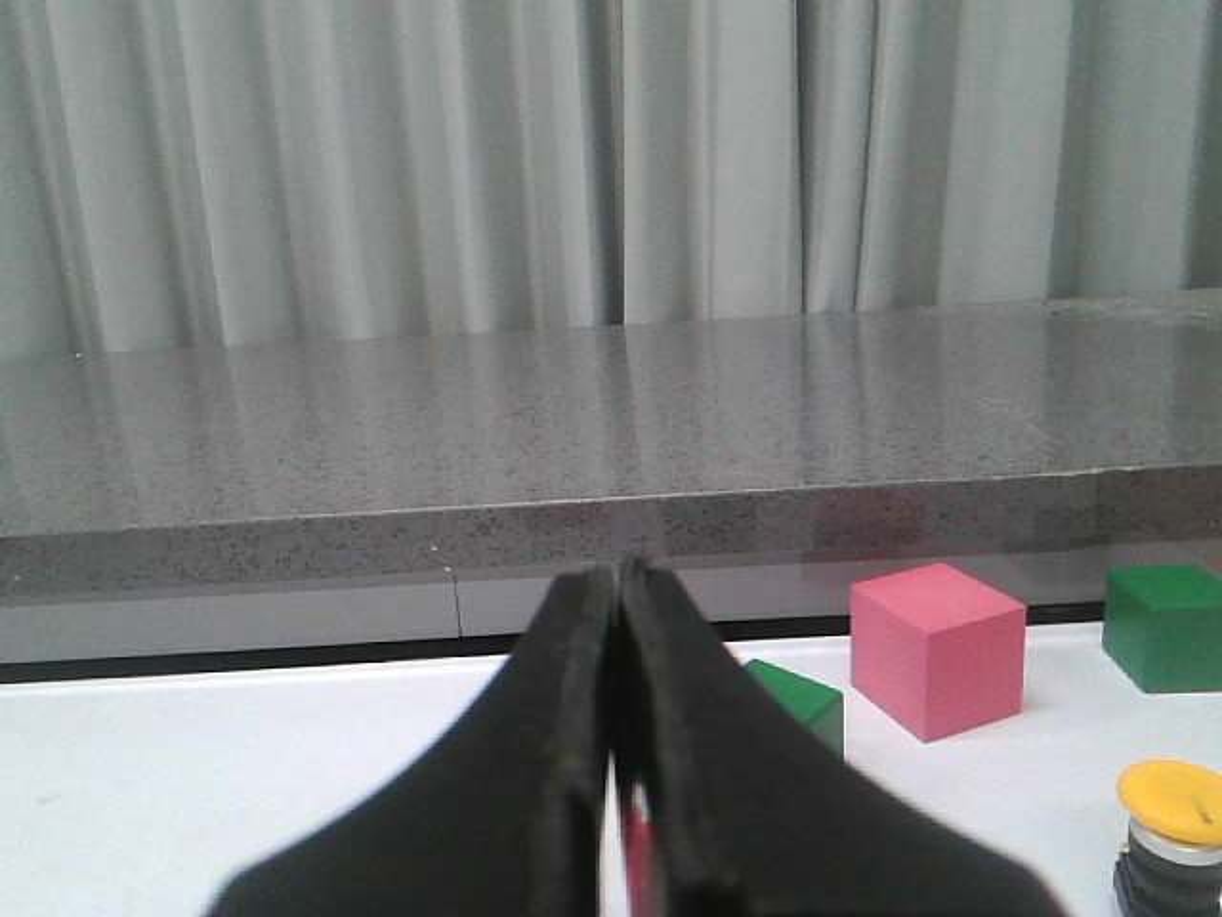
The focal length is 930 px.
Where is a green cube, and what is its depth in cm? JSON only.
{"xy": [1165, 610], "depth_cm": 47.1}
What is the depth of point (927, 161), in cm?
109.0
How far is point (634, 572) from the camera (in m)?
0.116
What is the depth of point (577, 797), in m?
0.070
